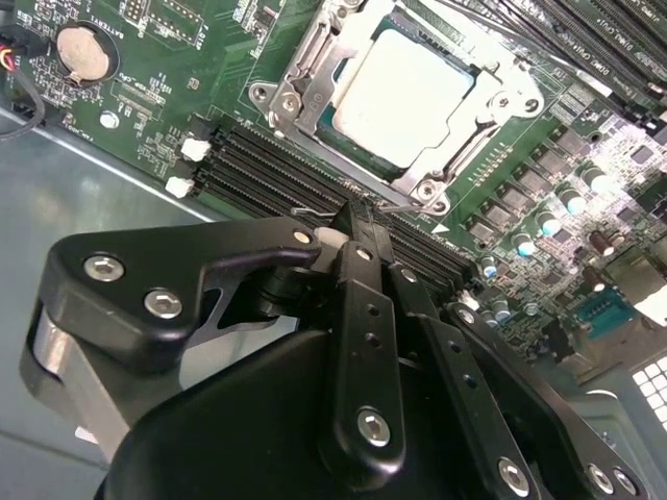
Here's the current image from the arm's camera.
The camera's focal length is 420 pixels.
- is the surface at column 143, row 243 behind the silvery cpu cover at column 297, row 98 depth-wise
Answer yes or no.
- no
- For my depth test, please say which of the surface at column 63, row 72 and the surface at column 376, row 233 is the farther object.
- The surface at column 63, row 72 lies farther out.
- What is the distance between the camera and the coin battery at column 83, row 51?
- Approximately 159 millimetres.
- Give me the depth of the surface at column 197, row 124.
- 161 millimetres.
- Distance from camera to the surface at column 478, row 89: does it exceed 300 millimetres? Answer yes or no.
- no
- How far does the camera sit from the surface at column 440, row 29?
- Estimated at 148 millimetres.
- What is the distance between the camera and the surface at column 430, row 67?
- Approximately 151 millimetres.
